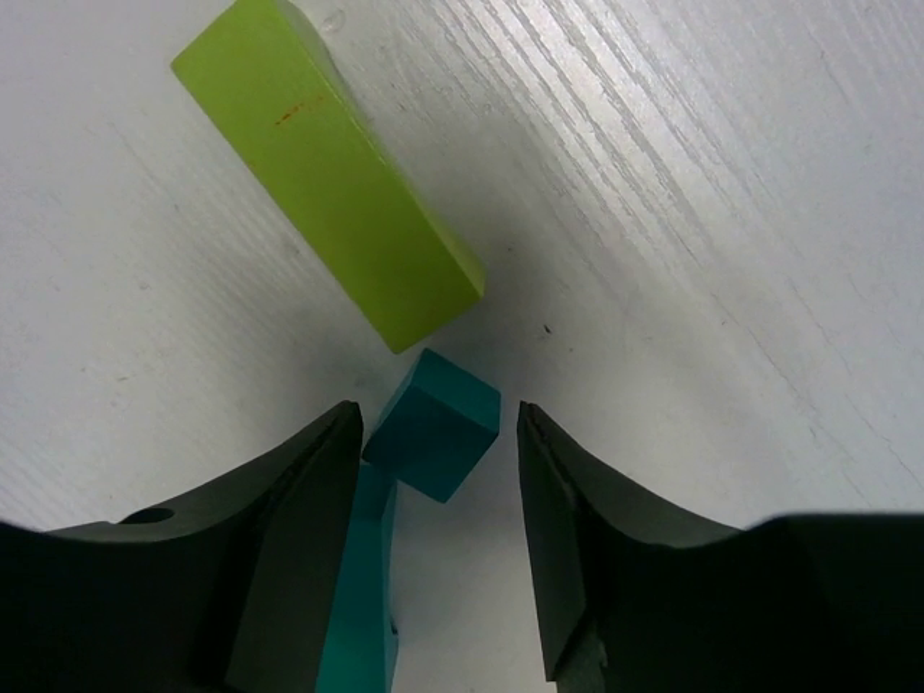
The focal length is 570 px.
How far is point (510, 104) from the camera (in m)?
0.132
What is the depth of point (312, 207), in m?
0.119
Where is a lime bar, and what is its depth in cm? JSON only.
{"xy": [257, 71], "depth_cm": 11.0}
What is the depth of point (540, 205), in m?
0.140
